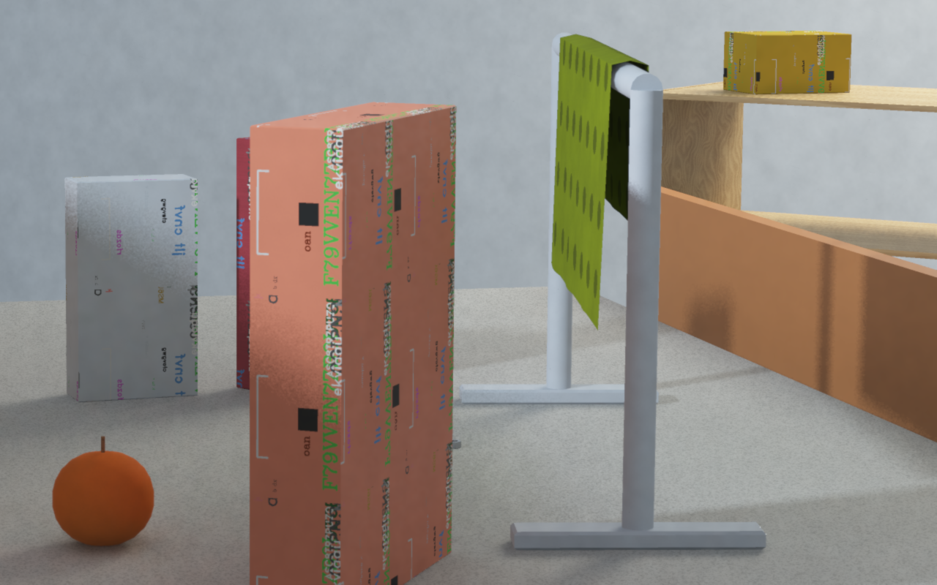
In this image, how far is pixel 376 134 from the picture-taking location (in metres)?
1.602

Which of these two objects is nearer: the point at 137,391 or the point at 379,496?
the point at 379,496

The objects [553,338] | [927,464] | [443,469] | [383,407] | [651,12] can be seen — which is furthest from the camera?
[651,12]

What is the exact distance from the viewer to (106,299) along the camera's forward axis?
2272mm

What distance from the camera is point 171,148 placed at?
5736mm

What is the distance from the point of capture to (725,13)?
5.124m

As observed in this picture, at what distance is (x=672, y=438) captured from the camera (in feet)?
7.073

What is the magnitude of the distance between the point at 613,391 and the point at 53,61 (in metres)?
3.732

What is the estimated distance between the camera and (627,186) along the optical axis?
77.67 inches

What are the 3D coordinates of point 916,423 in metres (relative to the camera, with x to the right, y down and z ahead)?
(0.371, 0.109, 2.345)

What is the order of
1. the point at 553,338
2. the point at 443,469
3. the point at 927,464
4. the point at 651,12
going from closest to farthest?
the point at 443,469 < the point at 927,464 < the point at 553,338 < the point at 651,12

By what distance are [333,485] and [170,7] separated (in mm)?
4206

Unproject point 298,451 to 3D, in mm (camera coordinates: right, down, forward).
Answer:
(-95, 89, 1583)

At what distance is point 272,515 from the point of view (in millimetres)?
1593

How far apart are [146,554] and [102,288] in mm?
544

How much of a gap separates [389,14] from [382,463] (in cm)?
386.9

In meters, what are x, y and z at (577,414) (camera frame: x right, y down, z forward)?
(0.086, 0.097, 2.251)

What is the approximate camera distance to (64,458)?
2054 mm

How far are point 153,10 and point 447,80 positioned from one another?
0.690 meters

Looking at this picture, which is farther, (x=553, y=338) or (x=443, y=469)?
(x=553, y=338)

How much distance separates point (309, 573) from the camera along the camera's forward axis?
1.591 m

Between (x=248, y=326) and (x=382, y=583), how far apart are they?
70.8 centimetres

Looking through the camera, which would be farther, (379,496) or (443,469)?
(443,469)
